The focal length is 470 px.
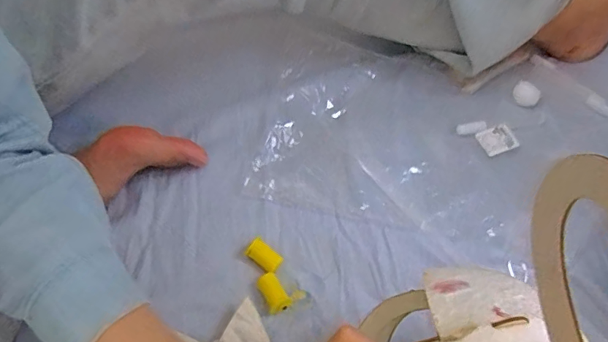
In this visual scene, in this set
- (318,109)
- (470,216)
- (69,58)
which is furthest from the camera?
(318,109)

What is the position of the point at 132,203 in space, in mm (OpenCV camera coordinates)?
(-169, 32, 463)

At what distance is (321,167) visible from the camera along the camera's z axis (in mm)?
476

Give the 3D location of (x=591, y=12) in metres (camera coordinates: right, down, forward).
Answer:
(0.330, -0.182, 0.539)

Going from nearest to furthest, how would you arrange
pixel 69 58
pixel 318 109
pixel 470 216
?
pixel 69 58
pixel 470 216
pixel 318 109

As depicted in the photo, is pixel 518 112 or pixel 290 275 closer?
pixel 290 275

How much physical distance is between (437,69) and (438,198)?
0.174 m

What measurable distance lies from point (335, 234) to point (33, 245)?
0.255 meters

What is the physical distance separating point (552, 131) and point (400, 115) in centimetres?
17.1

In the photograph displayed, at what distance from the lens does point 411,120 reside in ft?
1.699

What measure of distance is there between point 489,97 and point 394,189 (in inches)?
7.11

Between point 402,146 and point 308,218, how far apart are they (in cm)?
13.1

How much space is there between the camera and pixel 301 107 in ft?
1.652

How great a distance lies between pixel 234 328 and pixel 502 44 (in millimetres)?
396

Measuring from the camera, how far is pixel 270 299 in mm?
401

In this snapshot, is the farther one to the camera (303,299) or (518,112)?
(518,112)

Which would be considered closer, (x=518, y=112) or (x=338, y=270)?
(x=338, y=270)

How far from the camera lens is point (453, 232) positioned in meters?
0.448

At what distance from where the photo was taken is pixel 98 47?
1.350 feet

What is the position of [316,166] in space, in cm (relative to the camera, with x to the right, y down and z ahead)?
(1.3, -0.5, 47.6)

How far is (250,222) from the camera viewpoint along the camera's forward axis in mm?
448

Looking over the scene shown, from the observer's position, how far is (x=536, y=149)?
50.6 centimetres

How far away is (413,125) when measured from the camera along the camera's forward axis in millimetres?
514
